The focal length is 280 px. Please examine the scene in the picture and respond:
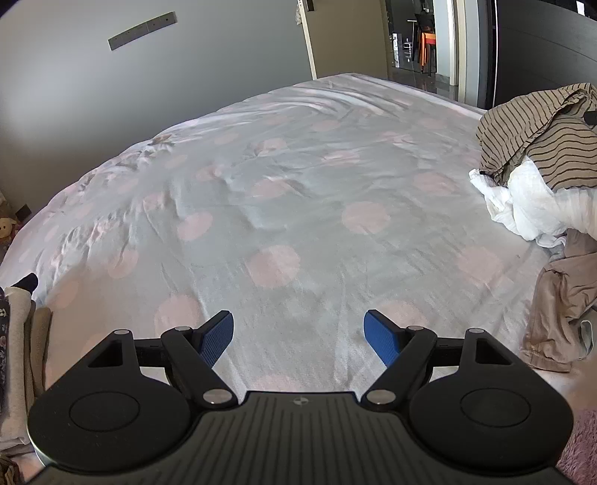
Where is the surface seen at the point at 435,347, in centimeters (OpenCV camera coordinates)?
(4.8, 3.4, 8.6)

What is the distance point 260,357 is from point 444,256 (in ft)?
0.840

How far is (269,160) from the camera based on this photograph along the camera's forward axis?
55.5 cm

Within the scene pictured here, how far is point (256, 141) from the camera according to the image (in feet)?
2.099

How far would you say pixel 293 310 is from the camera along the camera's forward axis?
31.6 centimetres

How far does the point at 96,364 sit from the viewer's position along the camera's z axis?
0.066 m

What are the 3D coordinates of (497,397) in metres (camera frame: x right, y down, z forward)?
(0.050, 0.037, 0.050)

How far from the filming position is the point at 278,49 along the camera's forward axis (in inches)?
56.73

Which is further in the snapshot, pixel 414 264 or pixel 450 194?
pixel 450 194

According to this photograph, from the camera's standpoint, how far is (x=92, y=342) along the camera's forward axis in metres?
0.315

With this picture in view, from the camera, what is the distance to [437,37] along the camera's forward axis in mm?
1971

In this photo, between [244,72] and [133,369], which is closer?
[133,369]

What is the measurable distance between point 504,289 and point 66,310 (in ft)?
2.220

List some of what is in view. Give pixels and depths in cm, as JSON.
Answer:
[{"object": "bed", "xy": [299, 187], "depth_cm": 47.4}]

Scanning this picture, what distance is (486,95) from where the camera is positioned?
1254mm

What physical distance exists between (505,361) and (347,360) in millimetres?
212

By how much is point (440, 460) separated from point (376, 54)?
225.3cm

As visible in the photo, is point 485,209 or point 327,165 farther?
point 327,165
